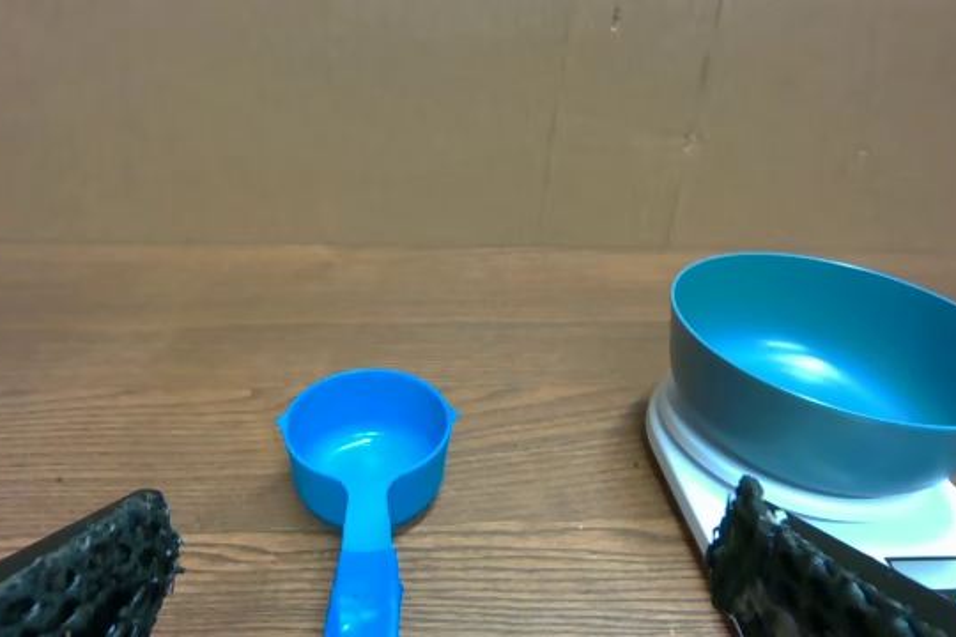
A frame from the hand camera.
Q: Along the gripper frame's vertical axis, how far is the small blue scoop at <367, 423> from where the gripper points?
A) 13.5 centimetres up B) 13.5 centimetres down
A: B
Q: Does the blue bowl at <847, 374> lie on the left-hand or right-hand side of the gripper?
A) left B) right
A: B
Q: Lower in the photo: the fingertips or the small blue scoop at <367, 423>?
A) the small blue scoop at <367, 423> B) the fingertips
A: B
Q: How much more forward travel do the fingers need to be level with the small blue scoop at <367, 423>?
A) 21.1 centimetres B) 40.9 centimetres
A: A
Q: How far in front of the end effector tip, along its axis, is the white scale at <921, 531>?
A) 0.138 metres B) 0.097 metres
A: A
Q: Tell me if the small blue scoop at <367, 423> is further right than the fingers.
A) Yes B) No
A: B
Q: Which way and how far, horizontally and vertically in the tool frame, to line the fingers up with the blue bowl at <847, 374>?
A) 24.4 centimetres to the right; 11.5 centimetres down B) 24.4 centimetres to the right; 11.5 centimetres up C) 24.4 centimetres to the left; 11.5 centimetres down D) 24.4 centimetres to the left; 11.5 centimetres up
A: A
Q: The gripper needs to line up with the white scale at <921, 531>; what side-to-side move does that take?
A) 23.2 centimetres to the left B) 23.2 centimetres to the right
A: B
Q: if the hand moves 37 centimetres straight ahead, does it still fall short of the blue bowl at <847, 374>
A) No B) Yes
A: A
